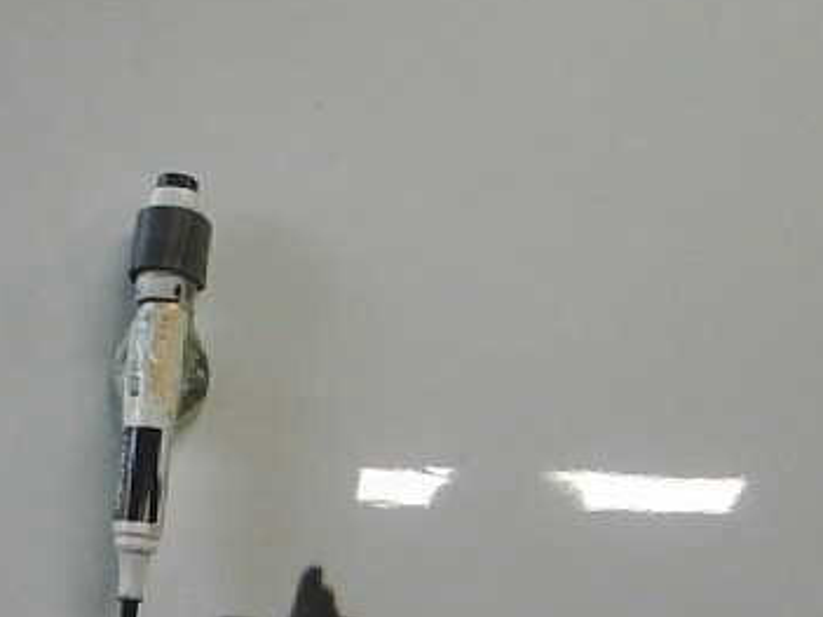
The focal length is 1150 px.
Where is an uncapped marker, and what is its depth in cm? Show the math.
Pixel: (155, 409)
Edge pixels: (157, 546), (168, 173)
Span in pixels = √((168 − 157)² + (546 − 173)²) = 373 px
Physical span ≈ 10.8 cm
Depth = focal length × physical span ÷ span in pixels = 1150 × 10.8 ÷ 373 = 33.3 cm
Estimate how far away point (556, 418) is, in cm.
37.4
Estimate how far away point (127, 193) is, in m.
0.382
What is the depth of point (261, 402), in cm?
37.5
